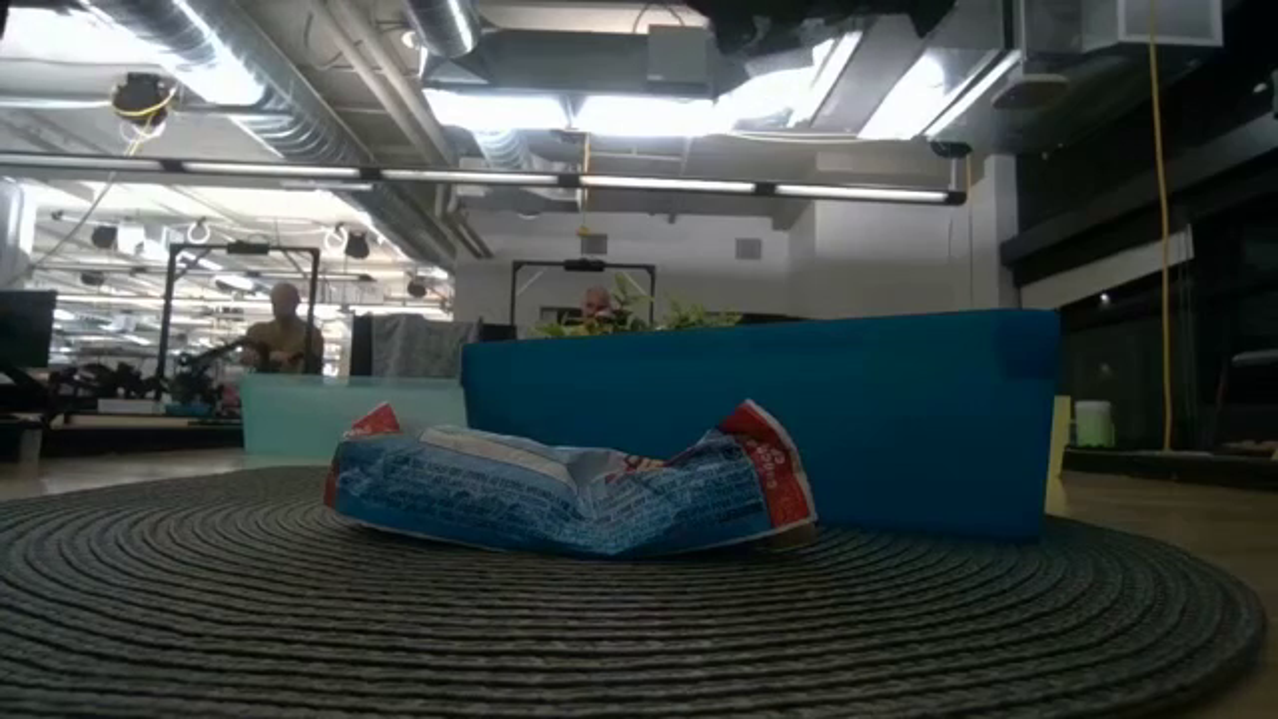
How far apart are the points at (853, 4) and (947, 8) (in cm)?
7.1
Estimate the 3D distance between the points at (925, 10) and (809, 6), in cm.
10.7
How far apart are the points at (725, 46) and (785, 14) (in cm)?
6.0
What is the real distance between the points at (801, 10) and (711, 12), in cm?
6.4
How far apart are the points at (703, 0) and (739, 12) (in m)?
0.031
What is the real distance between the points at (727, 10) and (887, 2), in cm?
12.2
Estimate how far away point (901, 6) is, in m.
0.492
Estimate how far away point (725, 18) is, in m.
0.473
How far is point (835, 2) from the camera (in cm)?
46.6
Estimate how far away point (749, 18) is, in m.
0.477
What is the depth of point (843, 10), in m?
0.478
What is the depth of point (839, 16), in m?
0.490
